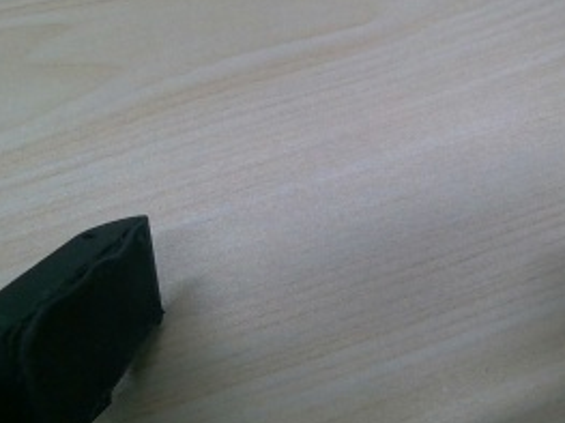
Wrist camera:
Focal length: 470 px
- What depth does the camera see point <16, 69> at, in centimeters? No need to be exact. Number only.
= 14
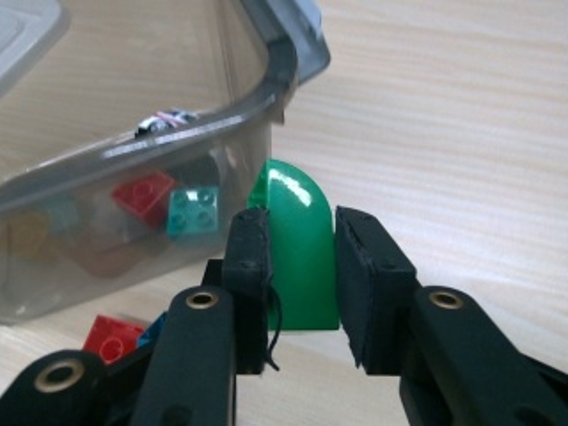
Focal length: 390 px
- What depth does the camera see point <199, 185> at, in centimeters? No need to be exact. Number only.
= 17
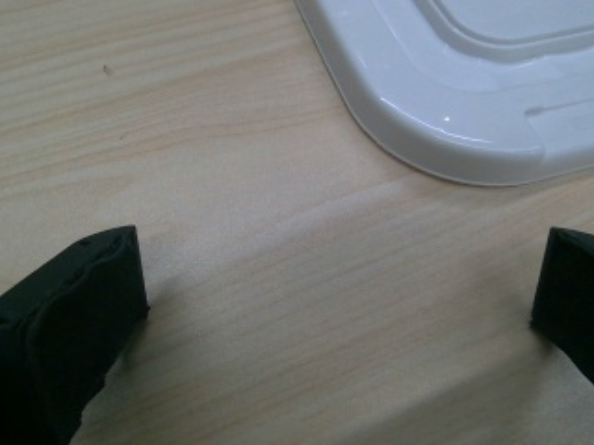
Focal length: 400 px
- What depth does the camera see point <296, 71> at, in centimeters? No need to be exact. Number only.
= 13
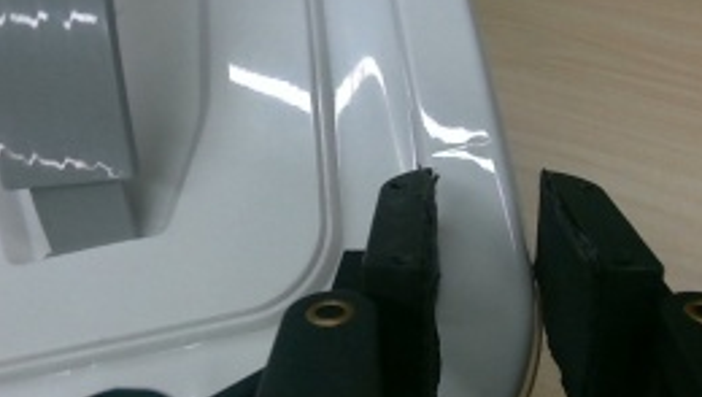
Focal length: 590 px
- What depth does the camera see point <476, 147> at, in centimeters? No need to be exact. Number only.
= 13
